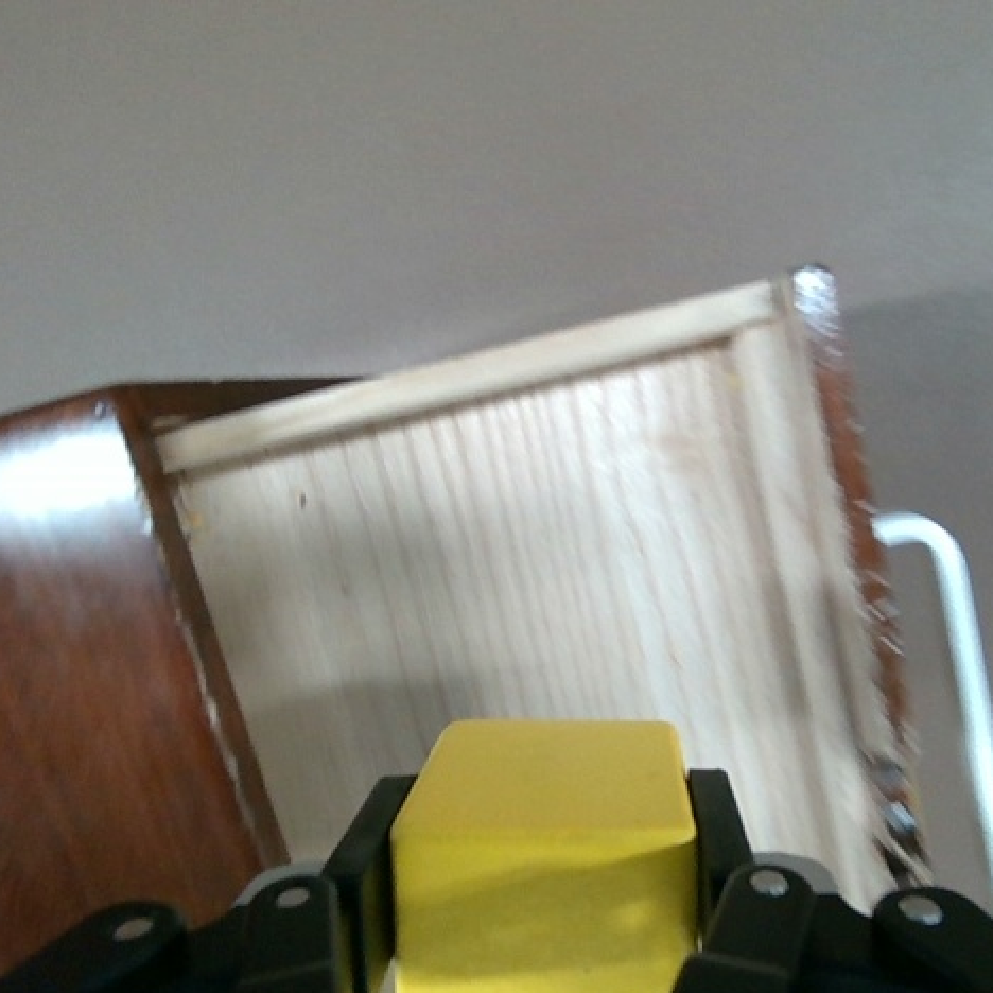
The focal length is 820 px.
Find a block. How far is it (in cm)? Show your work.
Position in the image: (535, 841)
Endpoints: (391, 868), (703, 868)
Span in pixels = 703 - 391 = 312 px
Physical span ≈ 4.9 cm
Depth = focal length × physical span / span in pixels = 820 × 4.9 / 312 = 12.9 cm
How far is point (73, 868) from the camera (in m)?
0.223
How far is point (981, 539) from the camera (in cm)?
39.3
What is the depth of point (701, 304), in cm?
24.3
